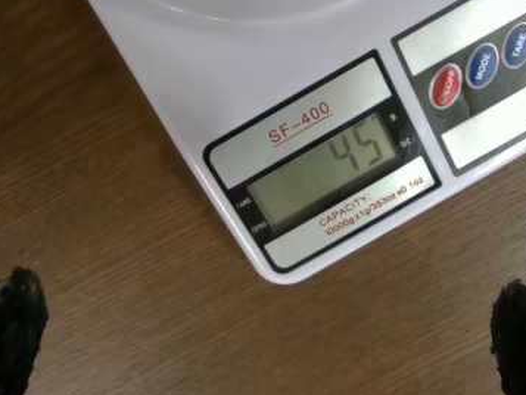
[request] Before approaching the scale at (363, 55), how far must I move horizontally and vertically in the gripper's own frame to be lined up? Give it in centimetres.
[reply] Go 2.9 cm right and 2.6 cm up.
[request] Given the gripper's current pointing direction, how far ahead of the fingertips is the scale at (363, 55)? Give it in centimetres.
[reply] Approximately 8.5 cm.
